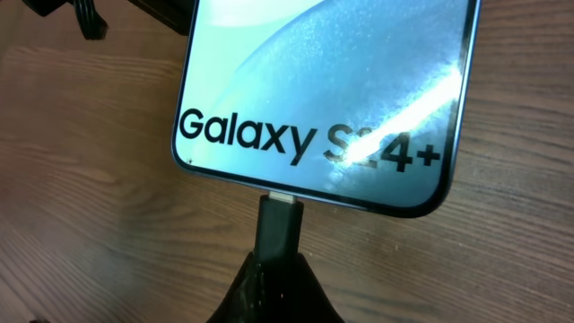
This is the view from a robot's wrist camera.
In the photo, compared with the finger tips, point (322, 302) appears lower.
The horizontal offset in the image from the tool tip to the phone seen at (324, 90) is 10 mm to the right.
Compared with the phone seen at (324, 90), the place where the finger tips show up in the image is lower.
